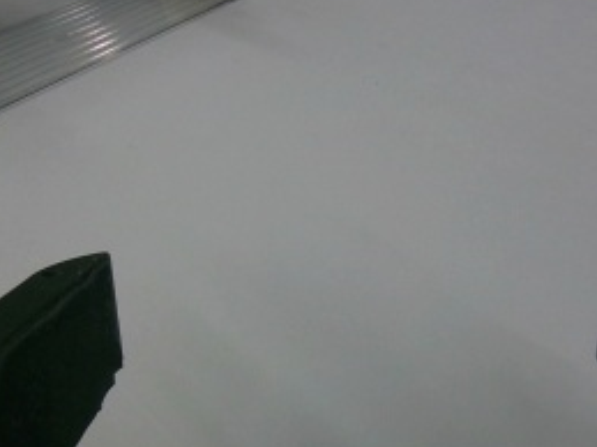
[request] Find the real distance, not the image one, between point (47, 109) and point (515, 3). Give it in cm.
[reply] around 29.9 cm
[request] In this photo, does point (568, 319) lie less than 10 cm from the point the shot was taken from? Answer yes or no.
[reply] no
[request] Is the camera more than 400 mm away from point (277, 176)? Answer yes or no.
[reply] no
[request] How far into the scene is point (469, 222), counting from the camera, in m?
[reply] around 0.199 m
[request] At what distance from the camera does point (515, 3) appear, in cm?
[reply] around 33.2 cm
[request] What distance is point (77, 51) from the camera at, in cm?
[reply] around 32.2 cm
